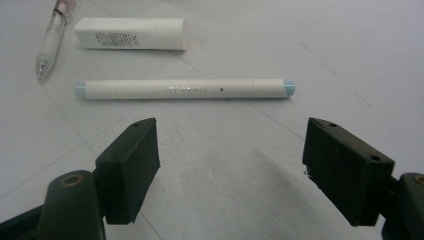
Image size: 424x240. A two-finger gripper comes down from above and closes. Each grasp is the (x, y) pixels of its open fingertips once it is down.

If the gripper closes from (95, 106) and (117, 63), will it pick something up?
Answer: No

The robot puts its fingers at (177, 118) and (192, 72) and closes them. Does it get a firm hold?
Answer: Yes

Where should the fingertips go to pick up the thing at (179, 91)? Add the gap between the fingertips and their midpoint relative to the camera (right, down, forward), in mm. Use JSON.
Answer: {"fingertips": [[184, 111], [187, 77]], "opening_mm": 33, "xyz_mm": [-18, -18, 152]}

